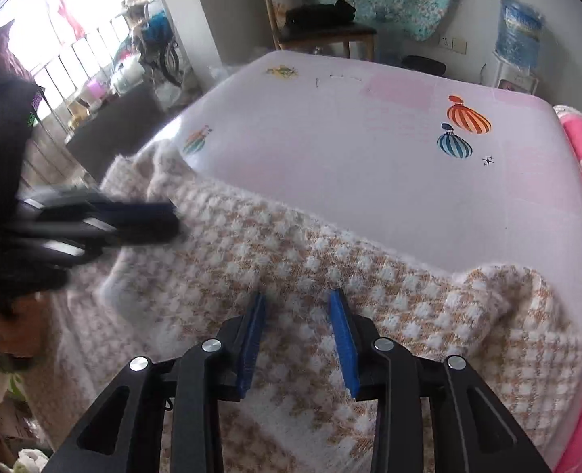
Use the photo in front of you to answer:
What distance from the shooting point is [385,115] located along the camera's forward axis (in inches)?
9.99

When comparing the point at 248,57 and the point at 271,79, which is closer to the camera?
the point at 271,79

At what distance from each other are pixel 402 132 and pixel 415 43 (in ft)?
4.527

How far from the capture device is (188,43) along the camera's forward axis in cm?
107.3

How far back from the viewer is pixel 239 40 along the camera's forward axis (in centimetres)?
111.1

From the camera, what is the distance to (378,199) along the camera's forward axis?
0.629 ft

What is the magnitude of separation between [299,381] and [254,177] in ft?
0.589

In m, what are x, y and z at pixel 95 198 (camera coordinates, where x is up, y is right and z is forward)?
(0.026, -0.135, 0.130)

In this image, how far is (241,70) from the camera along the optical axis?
401 mm

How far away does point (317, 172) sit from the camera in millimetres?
219

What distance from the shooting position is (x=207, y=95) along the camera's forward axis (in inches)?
14.48

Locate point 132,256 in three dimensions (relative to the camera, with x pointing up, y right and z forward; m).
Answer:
(-0.014, -0.116, 0.154)

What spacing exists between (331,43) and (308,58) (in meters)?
0.577

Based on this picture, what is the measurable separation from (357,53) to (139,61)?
121.9 cm

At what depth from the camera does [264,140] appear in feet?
0.850

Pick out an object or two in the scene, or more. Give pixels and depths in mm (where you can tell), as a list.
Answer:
- pale pink cloth (359, 166): 215 mm
- fluffy tan-and-white houndstooth sweater (298, 279): 128 mm
- wooden chair (325, 32): 718 mm
- water dispenser (516, 41)

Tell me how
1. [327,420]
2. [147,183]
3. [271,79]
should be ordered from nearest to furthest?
[327,420], [147,183], [271,79]

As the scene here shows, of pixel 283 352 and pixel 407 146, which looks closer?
pixel 283 352
